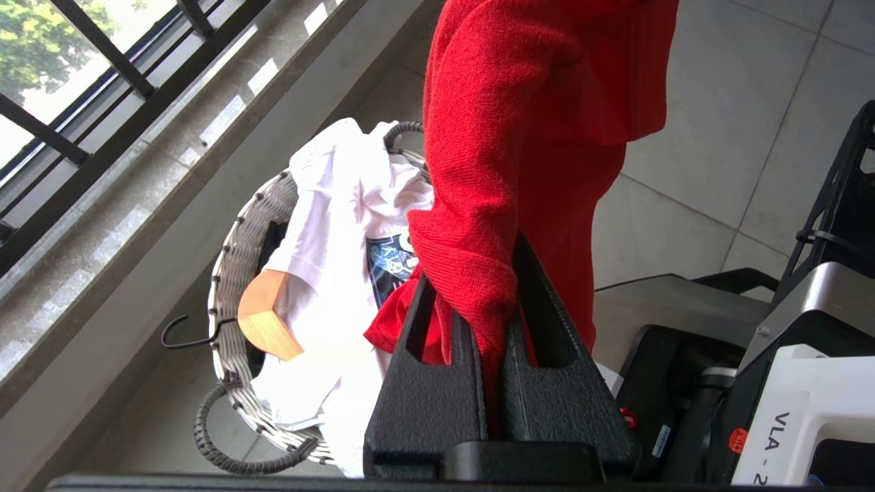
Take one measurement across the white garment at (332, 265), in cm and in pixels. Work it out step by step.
True size ≈ 36.9 cm
Opposite edges: (289, 429), (368, 133)
Size in pixels = √((368 − 289)² + (429 − 133)²) = 306 px
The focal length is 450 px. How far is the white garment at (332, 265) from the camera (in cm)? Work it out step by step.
Depth = focal length × true size ÷ size in pixels = 450 × 36.9 ÷ 306 = 54.3 cm
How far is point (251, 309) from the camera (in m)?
0.53
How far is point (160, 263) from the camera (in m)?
0.70
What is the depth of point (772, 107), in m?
1.03
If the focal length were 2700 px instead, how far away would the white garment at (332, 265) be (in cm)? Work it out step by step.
Depth = focal length × true size ÷ size in pixels = 2700 × 36.9 ÷ 306 = 325.6 cm
